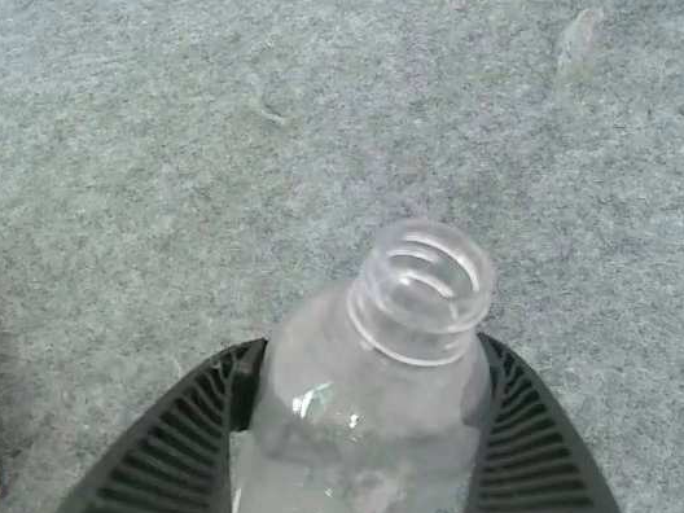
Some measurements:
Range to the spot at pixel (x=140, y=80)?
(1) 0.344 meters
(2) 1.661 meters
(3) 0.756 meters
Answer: (1) 0.344 meters
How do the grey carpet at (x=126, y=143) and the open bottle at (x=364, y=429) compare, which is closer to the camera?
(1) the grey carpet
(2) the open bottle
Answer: (2) the open bottle
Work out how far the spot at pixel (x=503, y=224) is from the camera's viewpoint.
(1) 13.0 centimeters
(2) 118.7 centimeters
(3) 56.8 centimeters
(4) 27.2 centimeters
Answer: (4) 27.2 centimeters
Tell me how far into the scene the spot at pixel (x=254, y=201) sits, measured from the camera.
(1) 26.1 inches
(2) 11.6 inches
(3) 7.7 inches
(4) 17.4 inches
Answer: (2) 11.6 inches
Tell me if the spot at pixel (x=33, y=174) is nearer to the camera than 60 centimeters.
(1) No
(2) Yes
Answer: (2) Yes
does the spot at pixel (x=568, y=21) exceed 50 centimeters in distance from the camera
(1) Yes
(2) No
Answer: (2) No
